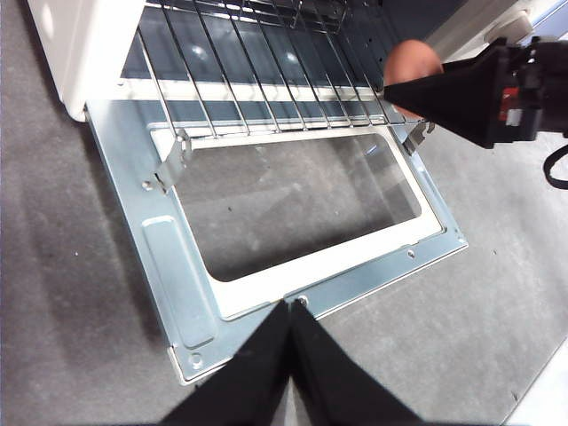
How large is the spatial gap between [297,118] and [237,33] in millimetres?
88

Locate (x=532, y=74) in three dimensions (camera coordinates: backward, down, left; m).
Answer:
(-0.253, -0.087, -0.151)

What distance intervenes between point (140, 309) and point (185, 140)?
0.339 ft

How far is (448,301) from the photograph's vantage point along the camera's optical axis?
399 millimetres

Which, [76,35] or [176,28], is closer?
[76,35]

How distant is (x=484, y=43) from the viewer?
1.181 feet

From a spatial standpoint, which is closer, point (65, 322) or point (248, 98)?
point (65, 322)

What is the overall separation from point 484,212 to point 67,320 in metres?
0.474

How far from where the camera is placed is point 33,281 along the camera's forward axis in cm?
21.3

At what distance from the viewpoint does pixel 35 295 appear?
0.694 ft

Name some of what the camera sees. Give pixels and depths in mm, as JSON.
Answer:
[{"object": "egg", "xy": [410, 63], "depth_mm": 318}, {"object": "open door", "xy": [178, 267], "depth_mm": 222}]

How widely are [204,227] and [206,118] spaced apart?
0.075m

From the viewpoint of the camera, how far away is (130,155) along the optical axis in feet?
0.768

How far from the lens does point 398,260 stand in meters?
0.333

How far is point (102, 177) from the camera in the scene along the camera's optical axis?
0.843 ft

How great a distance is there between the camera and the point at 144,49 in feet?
0.862

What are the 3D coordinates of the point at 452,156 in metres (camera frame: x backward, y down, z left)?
(-0.530, -0.075, -0.211)

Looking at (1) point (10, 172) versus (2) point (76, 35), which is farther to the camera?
(1) point (10, 172)
